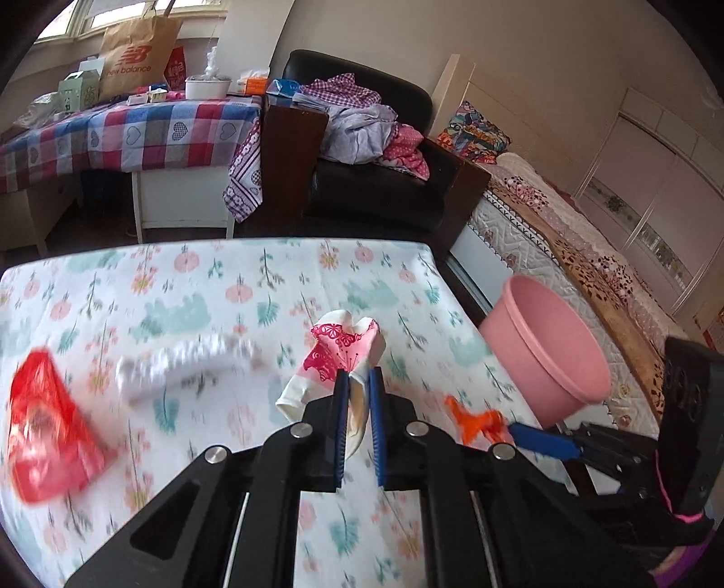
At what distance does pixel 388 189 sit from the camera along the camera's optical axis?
93.3 cm

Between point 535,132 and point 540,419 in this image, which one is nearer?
point 540,419

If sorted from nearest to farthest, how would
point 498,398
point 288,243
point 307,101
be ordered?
point 498,398 < point 288,243 < point 307,101

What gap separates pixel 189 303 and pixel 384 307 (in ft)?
0.58

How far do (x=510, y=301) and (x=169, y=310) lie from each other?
34.3 cm

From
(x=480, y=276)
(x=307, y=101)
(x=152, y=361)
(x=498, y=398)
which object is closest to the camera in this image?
(x=152, y=361)

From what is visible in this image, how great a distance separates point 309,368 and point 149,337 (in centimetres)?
12.6

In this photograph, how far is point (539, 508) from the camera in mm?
47

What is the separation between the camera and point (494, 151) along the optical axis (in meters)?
1.28

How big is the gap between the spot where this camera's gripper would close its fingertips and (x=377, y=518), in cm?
9.5

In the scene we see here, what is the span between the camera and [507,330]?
0.29 m

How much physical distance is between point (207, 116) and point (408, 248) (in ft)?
2.31

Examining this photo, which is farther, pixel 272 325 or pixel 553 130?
pixel 553 130

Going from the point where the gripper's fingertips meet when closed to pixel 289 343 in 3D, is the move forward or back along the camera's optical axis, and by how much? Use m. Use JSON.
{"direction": "forward", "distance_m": 0.074}

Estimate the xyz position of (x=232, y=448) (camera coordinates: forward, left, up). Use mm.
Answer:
(138, 76, -84)

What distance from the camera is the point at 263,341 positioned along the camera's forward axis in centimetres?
19.7

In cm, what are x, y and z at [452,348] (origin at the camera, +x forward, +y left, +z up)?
(26.1, -9.0, -4.0)

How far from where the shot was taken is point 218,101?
593 millimetres

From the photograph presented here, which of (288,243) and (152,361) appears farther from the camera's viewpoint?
(288,243)

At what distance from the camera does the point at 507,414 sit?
221 mm

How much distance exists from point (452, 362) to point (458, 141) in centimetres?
149.3

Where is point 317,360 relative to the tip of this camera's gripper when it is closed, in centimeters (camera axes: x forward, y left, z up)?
(2.0, 2.3, 0.6)

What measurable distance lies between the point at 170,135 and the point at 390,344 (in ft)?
2.71

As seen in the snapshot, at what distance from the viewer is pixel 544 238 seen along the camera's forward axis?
851mm

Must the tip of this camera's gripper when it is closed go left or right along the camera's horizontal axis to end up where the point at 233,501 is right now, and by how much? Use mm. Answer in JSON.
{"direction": "left", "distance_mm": 35}

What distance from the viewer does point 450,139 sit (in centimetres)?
129.6

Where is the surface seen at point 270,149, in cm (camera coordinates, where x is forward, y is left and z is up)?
(67.8, 25.7, 45.1)
